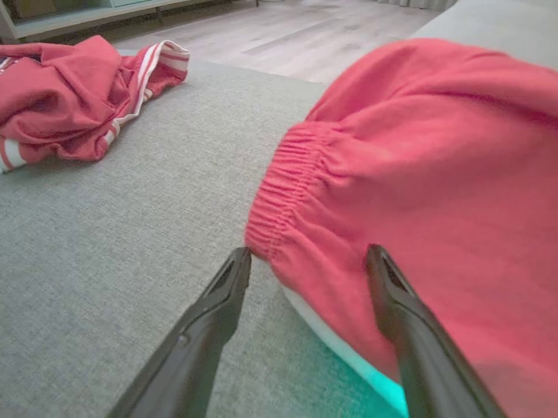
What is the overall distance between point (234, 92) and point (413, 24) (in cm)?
262.6

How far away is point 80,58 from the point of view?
0.225 m

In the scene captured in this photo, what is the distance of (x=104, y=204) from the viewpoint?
0.576 ft

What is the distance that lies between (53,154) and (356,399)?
0.804 ft

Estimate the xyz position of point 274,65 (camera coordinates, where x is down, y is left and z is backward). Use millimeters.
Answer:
(-730, 19, -1527)

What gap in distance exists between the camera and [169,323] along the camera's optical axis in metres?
0.121

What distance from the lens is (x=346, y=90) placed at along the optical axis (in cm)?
13.5

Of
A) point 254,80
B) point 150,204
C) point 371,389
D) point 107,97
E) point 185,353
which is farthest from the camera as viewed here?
point 254,80

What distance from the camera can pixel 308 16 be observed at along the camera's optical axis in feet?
7.849

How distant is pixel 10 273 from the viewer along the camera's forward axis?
0.147 m

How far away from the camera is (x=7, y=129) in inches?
7.37

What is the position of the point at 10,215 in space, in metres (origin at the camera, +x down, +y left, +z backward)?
(0.004, 0.157, -0.176)

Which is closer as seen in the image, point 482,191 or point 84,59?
point 482,191

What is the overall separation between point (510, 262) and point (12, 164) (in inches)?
10.70

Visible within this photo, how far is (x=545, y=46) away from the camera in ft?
1.701

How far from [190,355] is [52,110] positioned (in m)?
0.195

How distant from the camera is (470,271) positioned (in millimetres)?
97

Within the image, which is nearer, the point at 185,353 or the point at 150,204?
the point at 185,353

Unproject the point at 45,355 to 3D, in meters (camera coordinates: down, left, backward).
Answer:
(0.060, 0.095, -0.117)

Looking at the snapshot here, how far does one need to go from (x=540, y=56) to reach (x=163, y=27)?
229.3 cm

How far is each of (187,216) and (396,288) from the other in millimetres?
120

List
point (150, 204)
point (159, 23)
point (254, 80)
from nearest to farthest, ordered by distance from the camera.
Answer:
point (150, 204), point (254, 80), point (159, 23)

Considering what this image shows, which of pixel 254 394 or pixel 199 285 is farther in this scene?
pixel 199 285
